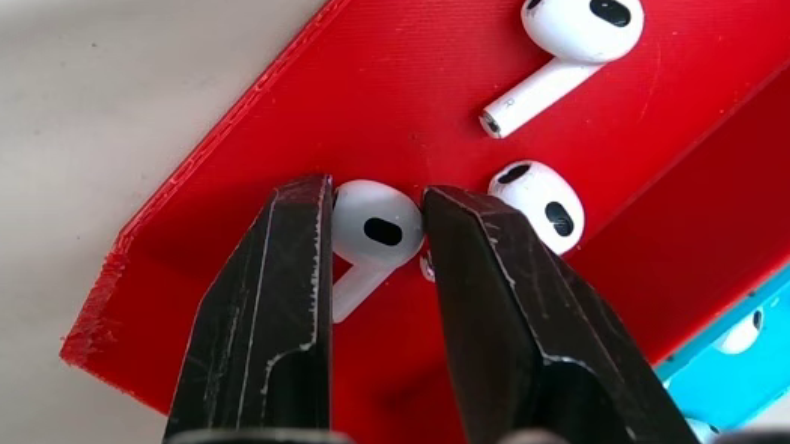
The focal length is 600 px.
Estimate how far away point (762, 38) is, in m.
0.106
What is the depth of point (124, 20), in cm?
9.5
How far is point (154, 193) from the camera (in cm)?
10.6
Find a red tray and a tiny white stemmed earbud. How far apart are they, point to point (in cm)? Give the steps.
Red tray: at (703, 197), depth ≈ 10.6 cm
Tiny white stemmed earbud: at (583, 15), depth ≈ 9.0 cm
Gap across the image ≈ 4.0 cm
Depth gap = 10.6 − 9.0 = 1.6 cm
Total distance = √(gap across the image² + depth gap²) = √(4.0² + 1.6²) = 4.3 cm
